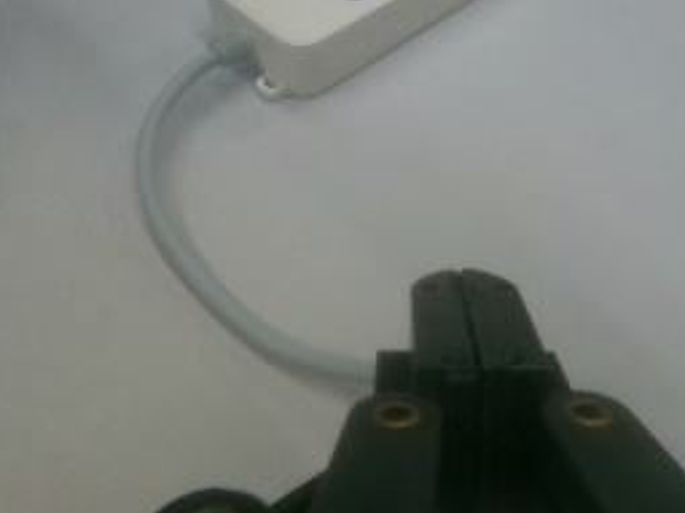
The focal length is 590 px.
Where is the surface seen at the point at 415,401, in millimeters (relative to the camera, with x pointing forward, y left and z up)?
(74, -9, -19)

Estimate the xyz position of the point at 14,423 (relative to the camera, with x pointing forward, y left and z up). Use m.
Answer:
(0.194, 0.102, -0.053)

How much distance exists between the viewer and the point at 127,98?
0.895ft

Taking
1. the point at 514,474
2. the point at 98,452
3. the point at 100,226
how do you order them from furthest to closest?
1. the point at 100,226
2. the point at 98,452
3. the point at 514,474

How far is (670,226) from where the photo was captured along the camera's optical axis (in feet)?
0.764

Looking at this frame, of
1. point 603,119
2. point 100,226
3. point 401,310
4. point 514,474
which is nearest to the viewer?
point 514,474

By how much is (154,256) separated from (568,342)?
157 millimetres

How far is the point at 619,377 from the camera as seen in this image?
0.648 ft

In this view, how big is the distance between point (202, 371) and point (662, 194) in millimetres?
202

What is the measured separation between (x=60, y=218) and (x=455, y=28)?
206mm

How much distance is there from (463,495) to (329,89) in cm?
22.6

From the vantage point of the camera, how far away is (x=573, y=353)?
0.666ft

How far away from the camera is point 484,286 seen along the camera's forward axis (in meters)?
0.116

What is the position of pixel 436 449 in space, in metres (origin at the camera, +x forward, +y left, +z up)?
(0.065, -0.011, -0.022)

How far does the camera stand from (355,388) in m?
0.198

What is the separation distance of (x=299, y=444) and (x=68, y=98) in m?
0.187

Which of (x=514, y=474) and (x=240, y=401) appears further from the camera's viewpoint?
(x=240, y=401)

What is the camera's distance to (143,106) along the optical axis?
0.270 metres

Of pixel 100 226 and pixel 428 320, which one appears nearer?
pixel 428 320

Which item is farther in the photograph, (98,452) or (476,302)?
(98,452)

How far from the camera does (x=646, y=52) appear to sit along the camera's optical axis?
293 millimetres

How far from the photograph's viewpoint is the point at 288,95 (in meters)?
0.273

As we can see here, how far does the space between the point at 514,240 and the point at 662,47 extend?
0.523ft
